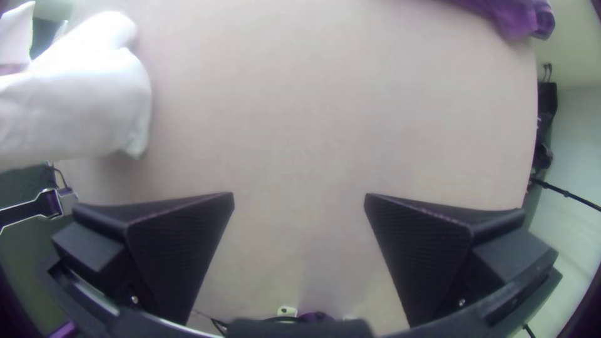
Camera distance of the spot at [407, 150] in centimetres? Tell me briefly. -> Approximately 18.8cm.
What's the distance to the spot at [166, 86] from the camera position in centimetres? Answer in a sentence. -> It's 22.4cm away.
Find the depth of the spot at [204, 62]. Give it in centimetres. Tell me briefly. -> 21.2cm from the camera.
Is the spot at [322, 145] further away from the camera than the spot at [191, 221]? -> Yes
